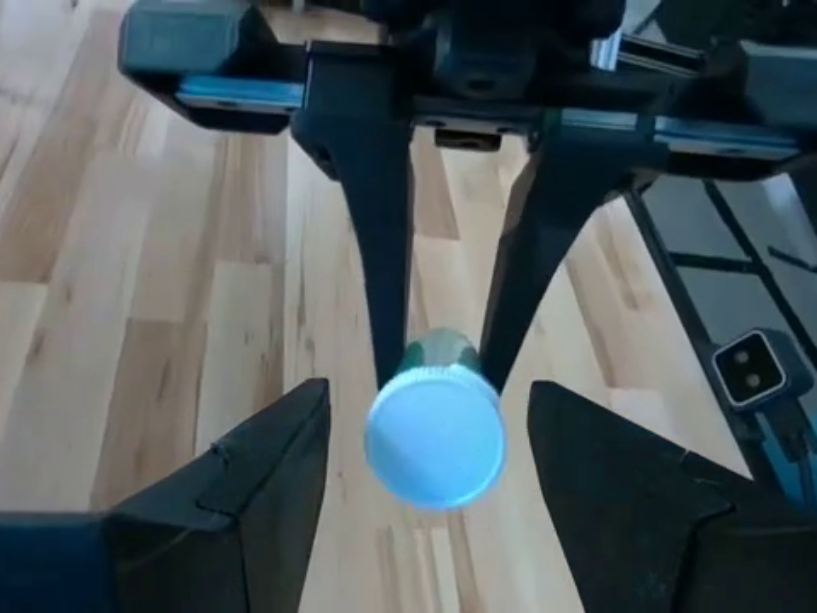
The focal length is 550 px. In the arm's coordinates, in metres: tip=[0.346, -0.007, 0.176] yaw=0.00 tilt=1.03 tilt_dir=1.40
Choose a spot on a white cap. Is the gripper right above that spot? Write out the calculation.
White cap: pixel (433, 440)
Where the gripper would land: (438, 410)
Gap right in the image: about 0.000 m
Gap up in the image: about -0.005 m
Image right, in the arm's axes = (cos(yaw), sin(yaw)) = (cos(0.00), sin(0.00)) = (1.000, 0.000)
Image up, in the arm's axes = (-sin(yaw), cos(yaw)) = (0.000, 1.000)
Move = gap right * image right + gap up * image up = 0.000 * (1.000, 0.000) + (-0.005) * (0.000, 1.000) = (0.000, -0.005) m
Goal = tip + move = (0.346, -0.007) + (0.000, -0.005) = (0.346, -0.012) m
Length of the move = sqrt(0.000^2 + (-0.005)^2) = 0.005 m
Lined up (within 0.02 m)? 0.005 < 0.02, so yes
